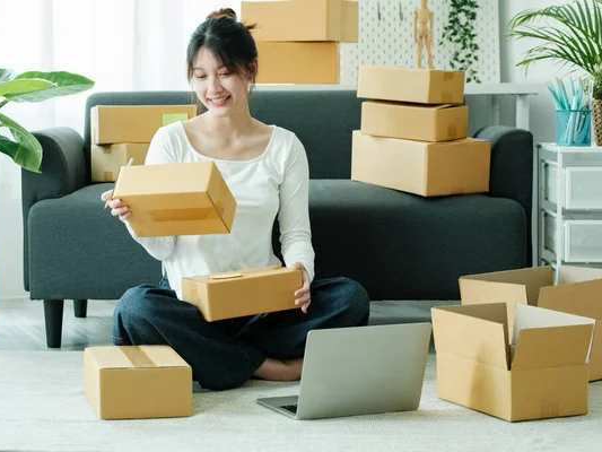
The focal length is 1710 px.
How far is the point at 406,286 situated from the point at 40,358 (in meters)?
1.05

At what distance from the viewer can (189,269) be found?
4.10m

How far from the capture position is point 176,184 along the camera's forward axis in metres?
3.71

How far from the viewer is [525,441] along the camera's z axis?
3345 mm

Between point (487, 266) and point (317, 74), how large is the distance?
1326mm

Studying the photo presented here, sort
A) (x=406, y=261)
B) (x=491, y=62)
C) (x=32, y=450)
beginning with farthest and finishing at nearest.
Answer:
(x=491, y=62) → (x=406, y=261) → (x=32, y=450)

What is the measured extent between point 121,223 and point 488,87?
2087 mm

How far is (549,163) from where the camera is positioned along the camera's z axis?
518cm

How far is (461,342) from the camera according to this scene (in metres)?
3.72

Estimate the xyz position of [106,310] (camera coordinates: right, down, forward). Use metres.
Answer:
(-0.70, 0.30, 6.15)

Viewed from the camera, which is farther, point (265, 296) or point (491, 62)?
point (491, 62)

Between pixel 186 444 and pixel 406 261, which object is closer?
pixel 186 444

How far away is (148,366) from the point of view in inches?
141

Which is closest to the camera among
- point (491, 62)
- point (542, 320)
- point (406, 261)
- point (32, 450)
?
point (32, 450)

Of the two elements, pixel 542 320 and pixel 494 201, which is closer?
pixel 542 320

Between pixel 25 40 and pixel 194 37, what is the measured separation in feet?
8.62

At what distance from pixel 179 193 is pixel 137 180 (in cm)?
14

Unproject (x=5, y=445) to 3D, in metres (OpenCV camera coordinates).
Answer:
(-0.57, 0.42, 3.28)

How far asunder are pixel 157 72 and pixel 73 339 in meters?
1.83

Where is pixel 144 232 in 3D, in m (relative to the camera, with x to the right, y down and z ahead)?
(-0.36, 0.01, 3.90)

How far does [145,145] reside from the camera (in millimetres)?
5331

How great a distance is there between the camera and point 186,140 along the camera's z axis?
165 inches

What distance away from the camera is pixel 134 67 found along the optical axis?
675 centimetres
